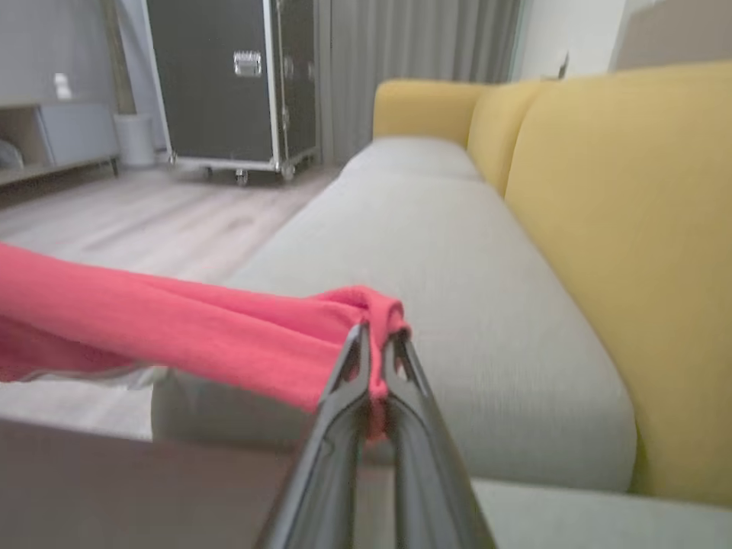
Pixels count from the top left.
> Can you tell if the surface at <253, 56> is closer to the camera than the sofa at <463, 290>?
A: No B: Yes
A
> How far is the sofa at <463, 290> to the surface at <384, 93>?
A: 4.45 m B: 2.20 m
B
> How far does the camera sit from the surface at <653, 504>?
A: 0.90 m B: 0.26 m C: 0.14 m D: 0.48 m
B
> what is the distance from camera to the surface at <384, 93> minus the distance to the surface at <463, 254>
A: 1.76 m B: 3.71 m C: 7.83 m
A
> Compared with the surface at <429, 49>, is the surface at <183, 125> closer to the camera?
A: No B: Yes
B
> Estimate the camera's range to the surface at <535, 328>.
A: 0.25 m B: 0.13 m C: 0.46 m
C
